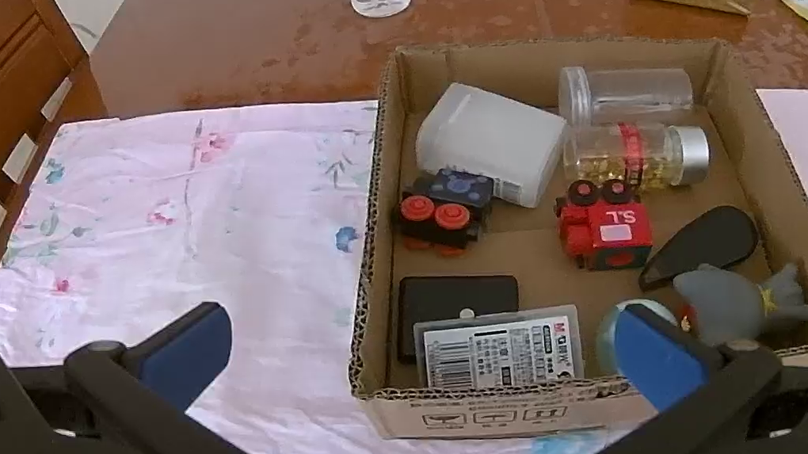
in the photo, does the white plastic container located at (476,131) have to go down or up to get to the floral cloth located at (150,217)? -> down
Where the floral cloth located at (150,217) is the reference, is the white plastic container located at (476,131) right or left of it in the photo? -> right
